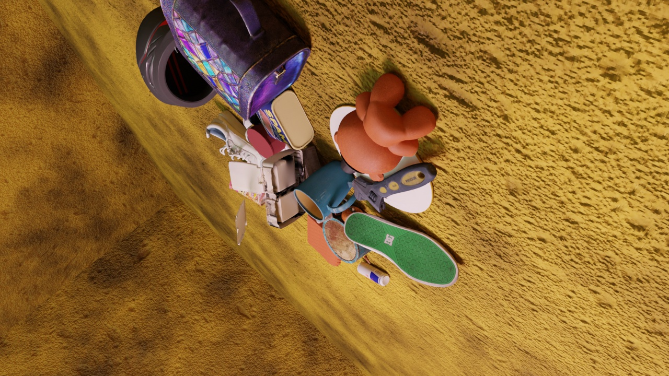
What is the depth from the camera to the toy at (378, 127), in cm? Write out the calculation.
Opposite edges: (355, 170), (423, 105)
Actual span across the view ≈ 13.2 cm
Span in the image = √((423 - 355)² + (170 - 105)²) = 94 px
Focal length ≈ 480 px
Depth = focal length · actual span / span in the image = 480 · 13.2 / 94 = 67.4 cm
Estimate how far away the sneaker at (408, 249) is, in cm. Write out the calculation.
Opposite edges: (349, 214), (454, 282)
Actual span across the view ≈ 23.9 cm
Span in the image = √((454 - 349)² + (282 - 214)²) = 125 px
Depth = focal length · actual span / span in the image = 480 · 23.9 / 125 = 91.8 cm
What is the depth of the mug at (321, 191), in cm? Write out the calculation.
Opposite edges: (299, 204), (354, 171)
Actual span across the view ≈ 12.6 cm
Span in the image = √((354 - 299)² + (204 - 171)²) = 64 px
Depth = focal length · actual span / span in the image = 480 · 12.6 / 64 = 94.5 cm
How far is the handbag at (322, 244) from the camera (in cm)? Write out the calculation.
Opposite edges: (308, 216), (335, 266)
Actual span across the view ≈ 14.7 cm
Span in the image = √((335 - 308)² + (266 - 216)²) = 57 px
Depth = focal length · actual span / span in the image = 480 · 14.7 / 57 = 123.8 cm
